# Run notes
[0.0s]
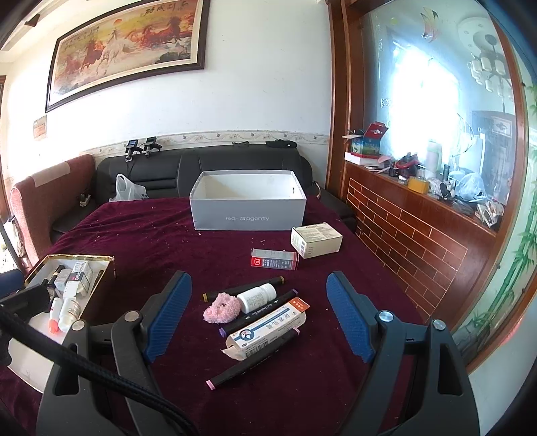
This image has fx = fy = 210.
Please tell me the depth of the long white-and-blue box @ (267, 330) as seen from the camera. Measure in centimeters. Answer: 25.8 centimeters
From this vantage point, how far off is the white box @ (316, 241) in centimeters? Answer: 43.6 centimeters
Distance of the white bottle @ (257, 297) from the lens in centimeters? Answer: 30.3 centimeters
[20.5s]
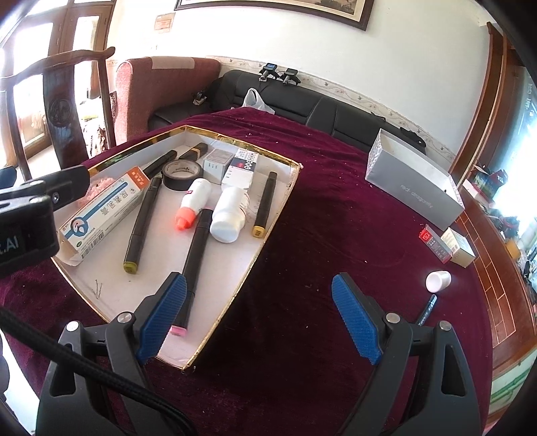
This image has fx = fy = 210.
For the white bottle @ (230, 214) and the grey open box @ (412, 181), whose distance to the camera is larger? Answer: The grey open box
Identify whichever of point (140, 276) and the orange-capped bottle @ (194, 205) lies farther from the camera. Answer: The orange-capped bottle @ (194, 205)
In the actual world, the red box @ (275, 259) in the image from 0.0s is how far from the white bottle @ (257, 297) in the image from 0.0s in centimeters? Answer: 11.5 centimeters
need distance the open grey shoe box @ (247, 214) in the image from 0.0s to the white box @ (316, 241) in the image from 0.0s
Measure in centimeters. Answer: 18.3 centimeters
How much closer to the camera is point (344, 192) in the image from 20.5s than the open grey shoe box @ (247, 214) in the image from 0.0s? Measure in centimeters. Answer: 13.7 centimeters
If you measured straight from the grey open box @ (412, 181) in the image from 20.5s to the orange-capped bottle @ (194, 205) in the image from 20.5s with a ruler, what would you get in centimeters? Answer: 47.1 centimeters
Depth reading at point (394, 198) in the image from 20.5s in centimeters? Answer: 43.8 centimeters
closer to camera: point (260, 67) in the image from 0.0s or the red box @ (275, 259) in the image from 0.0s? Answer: The red box @ (275, 259) in the image from 0.0s
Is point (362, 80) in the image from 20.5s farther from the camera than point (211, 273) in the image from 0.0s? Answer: Yep
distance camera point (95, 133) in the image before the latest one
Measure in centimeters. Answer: 138.8 centimeters
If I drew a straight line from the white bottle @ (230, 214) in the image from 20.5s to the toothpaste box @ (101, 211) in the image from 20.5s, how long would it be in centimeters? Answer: 14.0 centimeters
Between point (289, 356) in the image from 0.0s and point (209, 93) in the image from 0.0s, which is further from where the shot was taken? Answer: Point (209, 93) in the image from 0.0s
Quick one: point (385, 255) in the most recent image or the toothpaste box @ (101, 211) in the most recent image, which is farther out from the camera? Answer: Point (385, 255) in the most recent image
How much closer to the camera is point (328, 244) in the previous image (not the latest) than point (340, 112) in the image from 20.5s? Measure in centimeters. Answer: 81.8 centimeters
